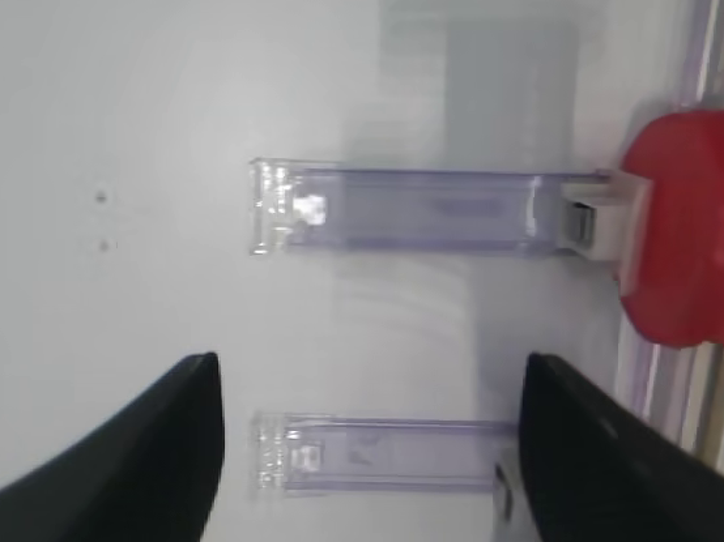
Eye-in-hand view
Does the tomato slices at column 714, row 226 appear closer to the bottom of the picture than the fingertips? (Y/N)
N

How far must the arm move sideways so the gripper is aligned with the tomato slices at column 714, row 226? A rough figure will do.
Right: 10 cm

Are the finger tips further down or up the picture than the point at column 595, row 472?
Up

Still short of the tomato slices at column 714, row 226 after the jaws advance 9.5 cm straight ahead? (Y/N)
N

